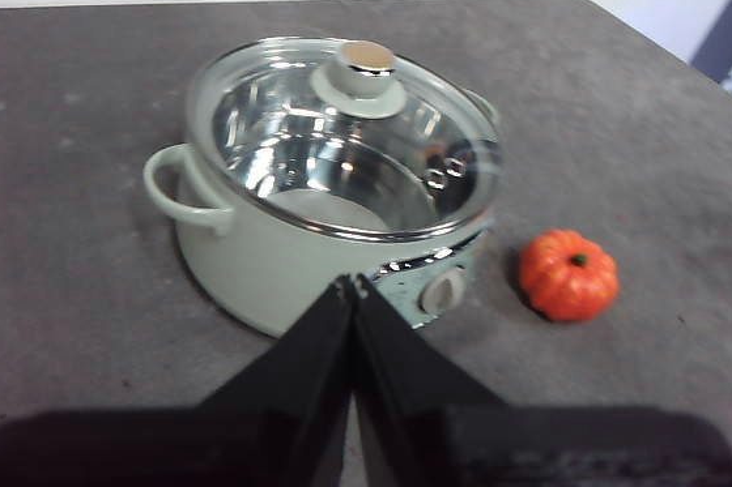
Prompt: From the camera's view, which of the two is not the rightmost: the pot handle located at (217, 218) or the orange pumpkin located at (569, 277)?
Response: the pot handle

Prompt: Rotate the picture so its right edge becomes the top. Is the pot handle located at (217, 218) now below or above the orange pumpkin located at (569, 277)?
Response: below

